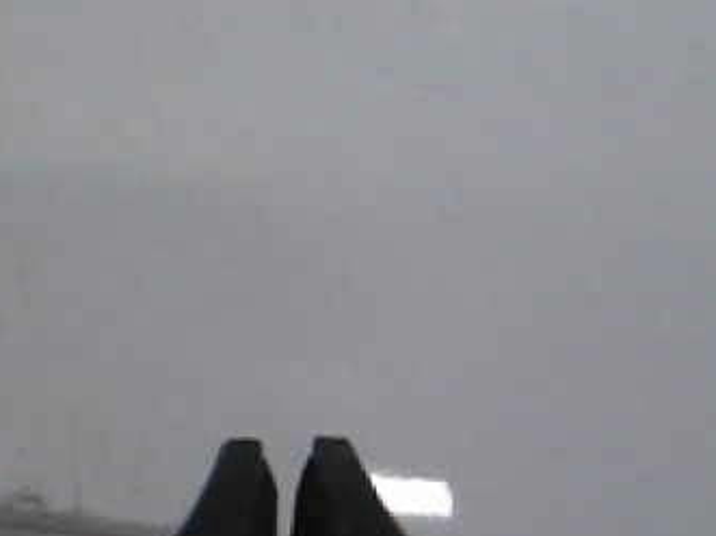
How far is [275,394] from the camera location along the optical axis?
0.589ft

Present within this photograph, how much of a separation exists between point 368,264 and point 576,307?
0.04 meters

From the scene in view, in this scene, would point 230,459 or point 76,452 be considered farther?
point 76,452

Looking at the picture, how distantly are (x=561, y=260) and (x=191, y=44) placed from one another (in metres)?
0.07

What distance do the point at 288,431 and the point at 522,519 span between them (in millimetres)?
41

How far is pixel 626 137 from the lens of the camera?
0.612 feet

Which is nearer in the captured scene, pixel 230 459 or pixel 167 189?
pixel 230 459

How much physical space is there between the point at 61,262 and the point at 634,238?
0.321 ft

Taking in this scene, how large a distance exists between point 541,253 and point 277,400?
5.1 cm

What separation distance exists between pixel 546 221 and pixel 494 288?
0.048 feet

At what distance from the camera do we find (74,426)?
177 mm

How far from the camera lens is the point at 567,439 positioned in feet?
0.60

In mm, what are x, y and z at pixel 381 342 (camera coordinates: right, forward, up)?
(4, 181, -13)

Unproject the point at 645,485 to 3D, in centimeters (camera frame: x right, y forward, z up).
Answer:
(4.7, 18.2, -3.6)

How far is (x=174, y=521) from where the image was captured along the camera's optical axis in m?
0.18

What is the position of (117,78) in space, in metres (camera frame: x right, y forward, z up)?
(-0.042, 0.182, 0.033)

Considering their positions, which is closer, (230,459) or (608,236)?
(230,459)

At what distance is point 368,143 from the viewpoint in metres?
0.18

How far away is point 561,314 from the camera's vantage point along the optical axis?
0.18 meters

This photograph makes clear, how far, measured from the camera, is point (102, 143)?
18.1cm

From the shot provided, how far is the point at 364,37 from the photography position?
18.5 cm
